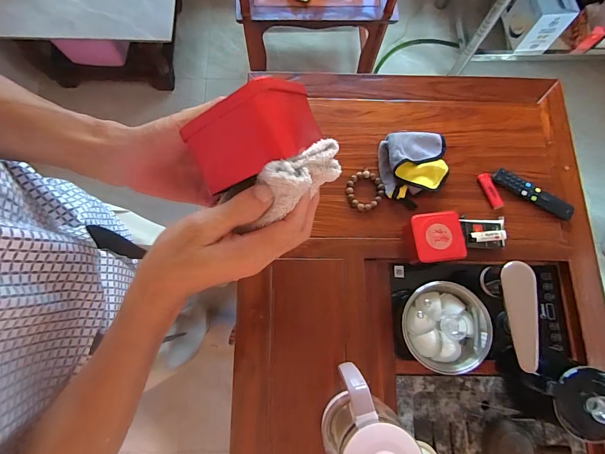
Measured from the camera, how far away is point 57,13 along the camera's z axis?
1.146m

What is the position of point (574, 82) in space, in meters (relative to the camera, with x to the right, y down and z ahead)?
(1.379, -0.732, 1.775)

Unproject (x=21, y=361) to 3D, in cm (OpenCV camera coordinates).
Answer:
(-24.5, 11.7, 29.6)

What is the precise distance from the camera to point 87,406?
0.287 metres

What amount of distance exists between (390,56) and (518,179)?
46.92 inches

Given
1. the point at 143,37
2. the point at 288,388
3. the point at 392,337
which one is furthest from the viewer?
the point at 143,37

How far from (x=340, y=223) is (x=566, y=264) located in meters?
0.484

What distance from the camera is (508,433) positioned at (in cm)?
65.4

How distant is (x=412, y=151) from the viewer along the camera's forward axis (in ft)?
2.457

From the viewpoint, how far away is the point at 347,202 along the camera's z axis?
753 mm

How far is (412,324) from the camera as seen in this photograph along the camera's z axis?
2.113ft

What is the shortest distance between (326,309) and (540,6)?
1453 mm

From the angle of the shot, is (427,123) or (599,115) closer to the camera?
(427,123)

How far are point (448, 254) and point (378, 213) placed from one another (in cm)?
16.7

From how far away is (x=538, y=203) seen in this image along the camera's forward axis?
756 mm

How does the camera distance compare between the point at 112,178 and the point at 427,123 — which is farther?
the point at 427,123

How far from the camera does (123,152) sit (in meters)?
0.329

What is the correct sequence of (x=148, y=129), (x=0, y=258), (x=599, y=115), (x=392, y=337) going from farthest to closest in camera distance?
(x=599, y=115) → (x=392, y=337) → (x=148, y=129) → (x=0, y=258)

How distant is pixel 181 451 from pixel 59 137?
1.292 m

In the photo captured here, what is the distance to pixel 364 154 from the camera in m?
0.784

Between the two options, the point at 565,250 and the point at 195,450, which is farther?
the point at 195,450

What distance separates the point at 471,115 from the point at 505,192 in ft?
0.656

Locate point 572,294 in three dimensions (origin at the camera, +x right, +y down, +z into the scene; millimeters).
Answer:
(563, 142, 731)
